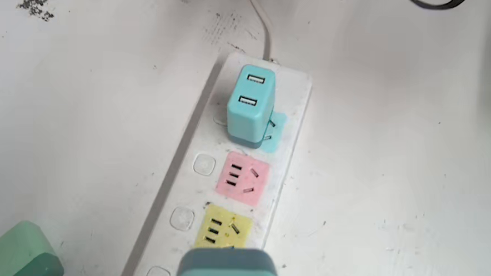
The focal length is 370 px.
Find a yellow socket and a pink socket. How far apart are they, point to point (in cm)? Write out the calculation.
Yellow socket: at (224, 227), depth ≈ 26.7 cm
Pink socket: at (244, 177), depth ≈ 28.2 cm
Gap in the image plane ≈ 3.5 cm
Depth gap = 28.2 − 26.7 = 1.5 cm
Total distance = √(gap in the image plane² + depth gap²) = √(3.5² + 1.5²) = 3.8 cm
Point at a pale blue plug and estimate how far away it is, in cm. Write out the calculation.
Position in the image: (250, 104)
Edge pixels: (240, 141), (262, 68)
Size in the image = √((262 − 240)² + (141 − 68)²) = 76 px
Real size ≈ 5.2 cm
Depth = focal length × real size / size in the image = 370 × 5.2 / 76 = 25.3 cm
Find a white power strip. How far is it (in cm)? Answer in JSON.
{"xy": [296, 98], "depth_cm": 30.8}
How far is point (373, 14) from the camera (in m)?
0.38
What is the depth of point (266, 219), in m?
0.27
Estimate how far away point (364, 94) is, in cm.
33.9
